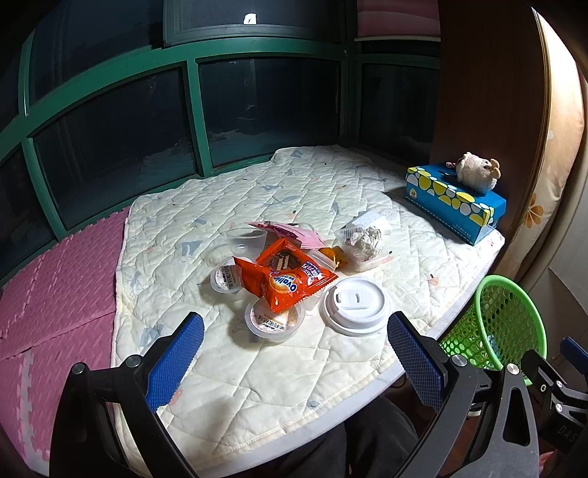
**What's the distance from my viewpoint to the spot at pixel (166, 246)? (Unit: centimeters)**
40.8

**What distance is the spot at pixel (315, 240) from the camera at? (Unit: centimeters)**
34.6

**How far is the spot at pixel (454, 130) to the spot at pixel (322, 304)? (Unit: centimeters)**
55.4

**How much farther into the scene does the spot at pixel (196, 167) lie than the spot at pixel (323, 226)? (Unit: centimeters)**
25.2

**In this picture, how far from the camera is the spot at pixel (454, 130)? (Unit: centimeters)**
41.6

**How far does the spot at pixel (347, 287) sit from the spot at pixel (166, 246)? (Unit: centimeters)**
35.2

